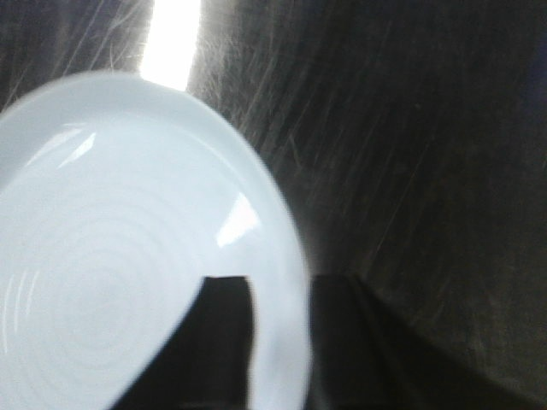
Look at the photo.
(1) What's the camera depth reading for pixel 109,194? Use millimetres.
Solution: 198 mm
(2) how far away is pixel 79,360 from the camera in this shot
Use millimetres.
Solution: 185 mm
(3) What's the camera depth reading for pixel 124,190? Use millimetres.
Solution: 197 mm
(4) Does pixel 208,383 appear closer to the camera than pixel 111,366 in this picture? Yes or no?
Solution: Yes
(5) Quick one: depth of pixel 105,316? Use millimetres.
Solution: 188 mm
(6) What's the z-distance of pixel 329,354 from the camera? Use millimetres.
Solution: 79 mm
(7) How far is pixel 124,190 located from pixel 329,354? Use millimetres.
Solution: 145 mm
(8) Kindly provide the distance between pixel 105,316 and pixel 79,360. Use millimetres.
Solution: 21 mm
